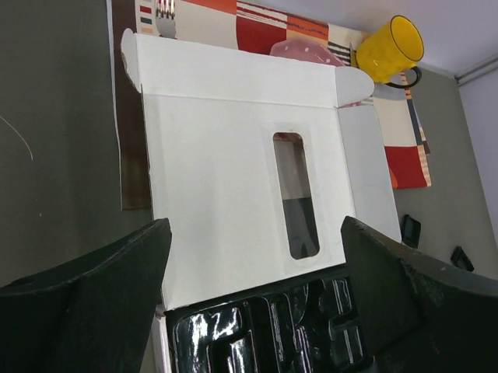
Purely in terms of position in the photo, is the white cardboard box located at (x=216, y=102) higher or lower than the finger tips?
higher
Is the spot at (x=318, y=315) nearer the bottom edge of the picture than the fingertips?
yes
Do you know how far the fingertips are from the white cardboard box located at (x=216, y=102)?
8.5in
